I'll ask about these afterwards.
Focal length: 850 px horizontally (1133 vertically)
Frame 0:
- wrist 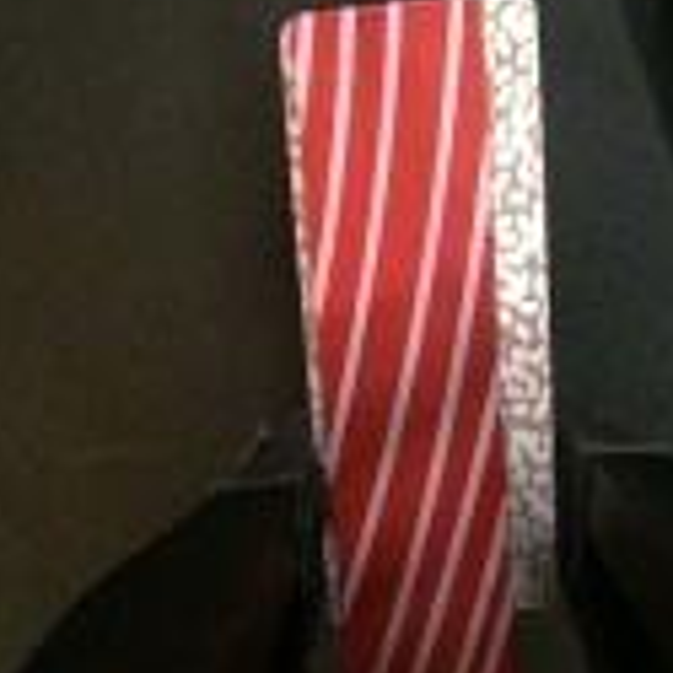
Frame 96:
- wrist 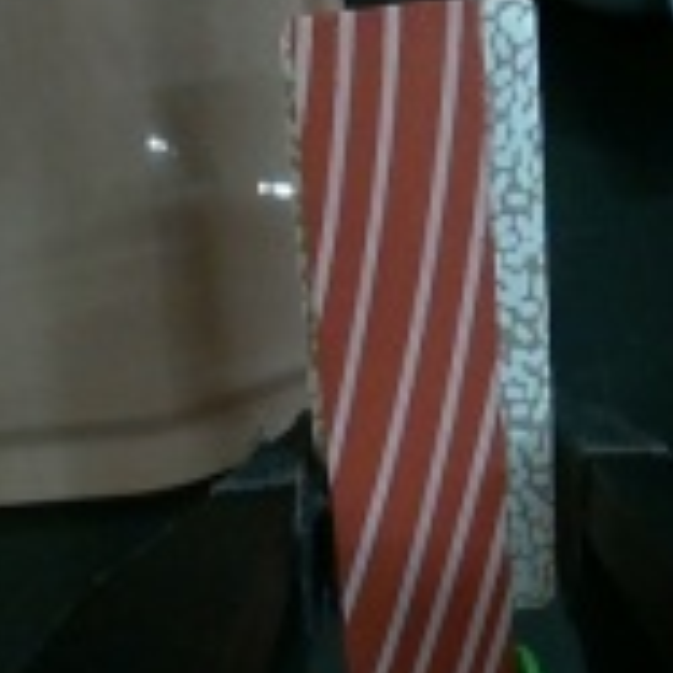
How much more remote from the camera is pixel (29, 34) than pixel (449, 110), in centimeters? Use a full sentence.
Relative to pixel (449, 110), pixel (29, 34) is further back by 17.7 cm.

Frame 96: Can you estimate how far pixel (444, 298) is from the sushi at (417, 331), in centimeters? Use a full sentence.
Taking depth into account, the sushi at (417, 331) and pixel (444, 298) are 0.5 cm apart.

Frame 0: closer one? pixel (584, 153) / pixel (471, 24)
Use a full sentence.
Of pixel (584, 153) and pixel (471, 24), the one in front from the camera's view is pixel (471, 24).

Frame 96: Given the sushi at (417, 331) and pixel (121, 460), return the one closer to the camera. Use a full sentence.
Comparing how far the sushi at (417, 331) and pixel (121, 460) are from the camera, the nearer is the sushi at (417, 331).

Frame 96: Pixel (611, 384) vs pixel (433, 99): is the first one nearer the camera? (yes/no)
No

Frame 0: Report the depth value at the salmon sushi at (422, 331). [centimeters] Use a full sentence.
The distance between the lens and the salmon sushi at (422, 331) is 11.6 cm.

